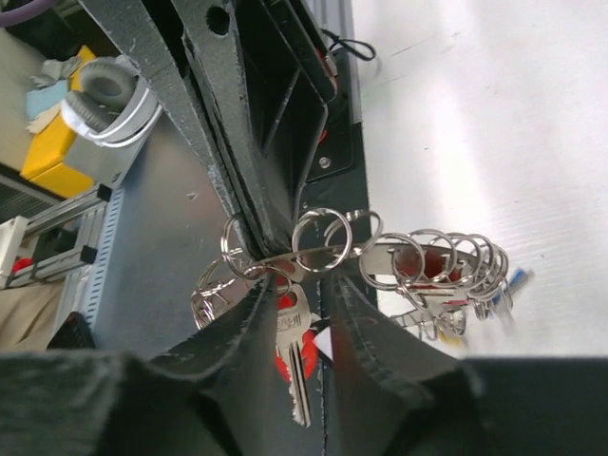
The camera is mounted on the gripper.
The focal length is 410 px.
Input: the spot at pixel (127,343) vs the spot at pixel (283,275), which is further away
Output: spot at pixel (127,343)
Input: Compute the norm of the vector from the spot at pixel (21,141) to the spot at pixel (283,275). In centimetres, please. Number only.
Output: 276.2
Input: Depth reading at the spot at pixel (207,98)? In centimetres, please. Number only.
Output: 14.4
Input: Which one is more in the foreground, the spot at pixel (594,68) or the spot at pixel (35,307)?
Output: spot at pixel (594,68)
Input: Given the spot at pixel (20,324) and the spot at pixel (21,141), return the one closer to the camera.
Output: spot at pixel (20,324)
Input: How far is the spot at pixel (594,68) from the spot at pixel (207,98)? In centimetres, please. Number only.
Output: 37.7
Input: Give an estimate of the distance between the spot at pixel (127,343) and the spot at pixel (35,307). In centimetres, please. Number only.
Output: 32.8
